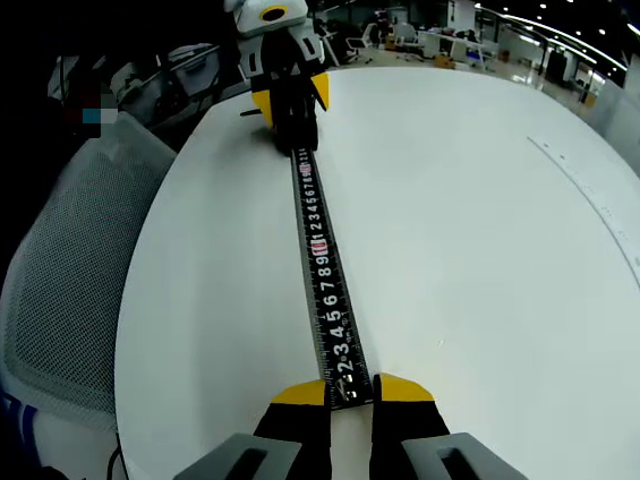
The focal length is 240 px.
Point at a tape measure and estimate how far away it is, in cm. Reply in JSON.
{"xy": [340, 353], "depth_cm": 12.4}
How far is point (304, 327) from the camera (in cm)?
14.3
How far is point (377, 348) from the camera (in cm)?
13.4
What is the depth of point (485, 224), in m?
0.179
